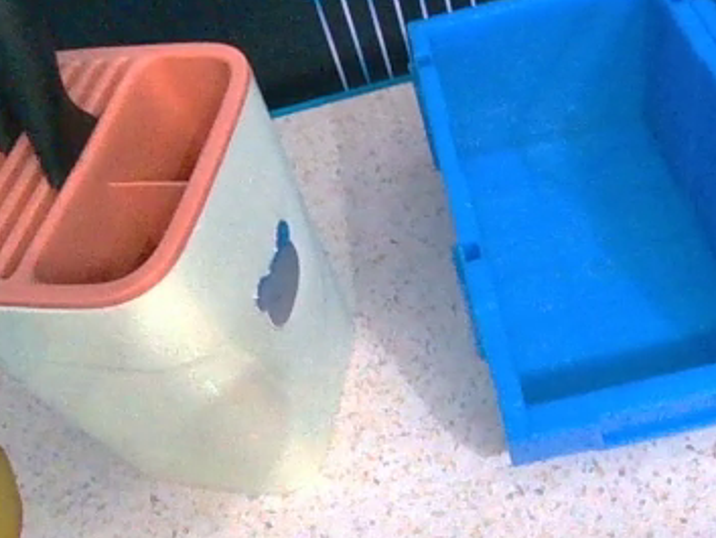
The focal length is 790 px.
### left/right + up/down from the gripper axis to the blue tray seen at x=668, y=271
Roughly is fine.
Go 15 cm to the right and 17 cm down.

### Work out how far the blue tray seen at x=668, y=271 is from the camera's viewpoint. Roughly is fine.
Approximately 45 cm.

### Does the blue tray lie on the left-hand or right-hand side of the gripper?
Right for the blue tray.

